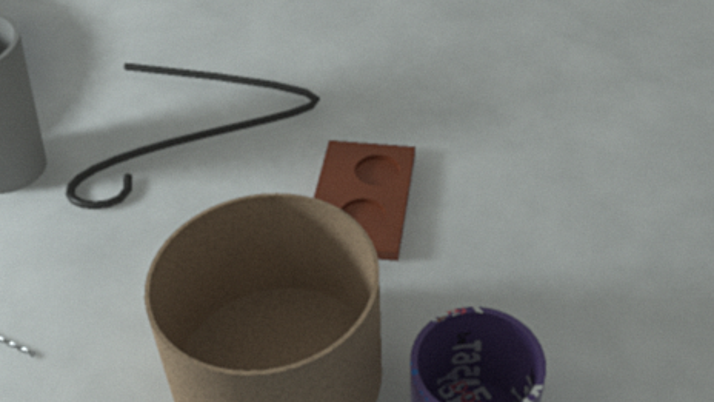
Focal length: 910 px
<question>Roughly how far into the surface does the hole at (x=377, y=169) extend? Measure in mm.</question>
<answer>5</answer>
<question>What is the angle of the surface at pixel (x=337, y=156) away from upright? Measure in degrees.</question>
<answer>90</answer>
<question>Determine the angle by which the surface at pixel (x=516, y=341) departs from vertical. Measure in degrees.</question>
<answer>0</answer>
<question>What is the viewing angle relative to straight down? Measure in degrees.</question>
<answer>45</answer>
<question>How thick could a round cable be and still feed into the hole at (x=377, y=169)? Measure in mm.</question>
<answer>30</answer>
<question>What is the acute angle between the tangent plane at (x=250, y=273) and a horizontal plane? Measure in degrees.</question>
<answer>90</answer>
